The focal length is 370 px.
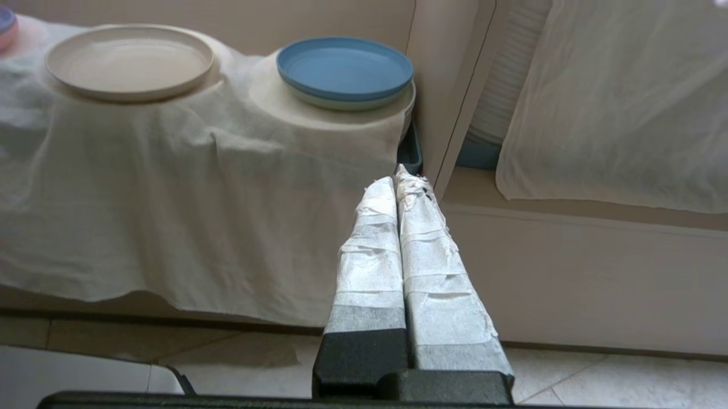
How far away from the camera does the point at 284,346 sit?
0.748 m

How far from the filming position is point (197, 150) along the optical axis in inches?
17.87

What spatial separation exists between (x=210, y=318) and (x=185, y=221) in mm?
327

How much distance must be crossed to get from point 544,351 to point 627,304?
22.0 centimetres

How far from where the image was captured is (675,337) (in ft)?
2.417

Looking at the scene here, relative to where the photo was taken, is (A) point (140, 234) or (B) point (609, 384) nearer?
(A) point (140, 234)

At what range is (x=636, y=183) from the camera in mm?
556

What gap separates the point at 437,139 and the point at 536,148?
0.180 meters

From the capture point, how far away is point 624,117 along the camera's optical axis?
1.670 ft

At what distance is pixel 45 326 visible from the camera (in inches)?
28.20

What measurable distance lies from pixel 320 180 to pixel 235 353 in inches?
17.96

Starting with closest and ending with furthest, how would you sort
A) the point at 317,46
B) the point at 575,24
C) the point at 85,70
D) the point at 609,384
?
the point at 575,24 → the point at 85,70 → the point at 317,46 → the point at 609,384

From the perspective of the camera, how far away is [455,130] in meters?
0.416

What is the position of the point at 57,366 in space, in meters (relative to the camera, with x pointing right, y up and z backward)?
(-0.374, -0.192, -0.441)

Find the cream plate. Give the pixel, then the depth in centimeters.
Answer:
(130, 61), 50.8 centimeters

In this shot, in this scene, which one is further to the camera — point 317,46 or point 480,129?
point 317,46

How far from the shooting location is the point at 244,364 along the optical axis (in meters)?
0.714

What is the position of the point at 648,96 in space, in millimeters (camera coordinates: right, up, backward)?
(380, 150, -489)
